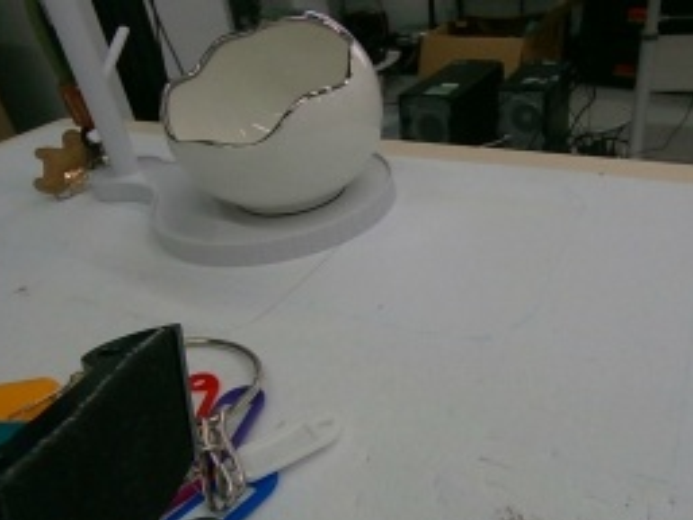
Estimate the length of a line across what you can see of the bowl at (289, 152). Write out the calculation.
Actual span: about 12.7 cm
Opposite edges: (176, 155), (379, 83)
Span in pixels = sqrt((379 - 176)^2 + (155 - 83)^2) = 215 px
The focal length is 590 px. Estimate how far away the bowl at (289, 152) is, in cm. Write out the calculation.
Depth = focal length * actual span / span in pixels = 590 * 12.7 / 215 = 34.9 cm
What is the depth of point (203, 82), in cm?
38.6
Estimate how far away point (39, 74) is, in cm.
185.5
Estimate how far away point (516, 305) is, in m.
0.294
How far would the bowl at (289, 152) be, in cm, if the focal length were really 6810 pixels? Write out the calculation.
Depth = focal length * actual span / span in pixels = 6810 * 12.7 / 215 = 402.3 cm
